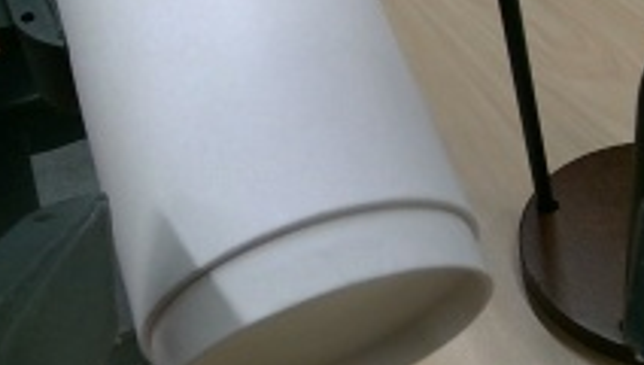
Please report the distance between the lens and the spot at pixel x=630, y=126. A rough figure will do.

31 cm

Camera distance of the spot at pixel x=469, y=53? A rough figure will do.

40 cm

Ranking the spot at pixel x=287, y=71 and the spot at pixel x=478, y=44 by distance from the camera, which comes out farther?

The spot at pixel x=478, y=44

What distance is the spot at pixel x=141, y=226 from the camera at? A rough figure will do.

10 cm

